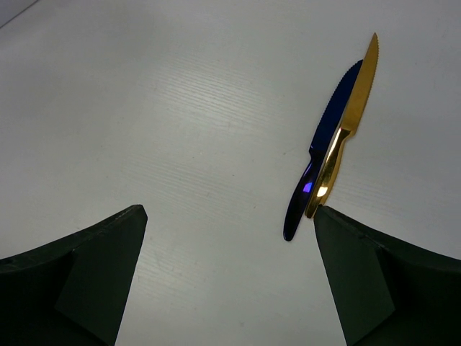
As a diptych made by cutting this image in two, which panel shows the gold knife at (356, 104), left or right? Answer in JSON.
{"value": "right"}
Of the two upright gridlines in a rule-of-thirds overlay, which one, right or left, is more distant from the gold knife at (356, 104)? Answer in JSON.
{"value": "left"}
Which of the gripper's sides, left or right, faces away from the blue knife at (332, 115) from the wrist camera's view? Answer in JSON.
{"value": "left"}
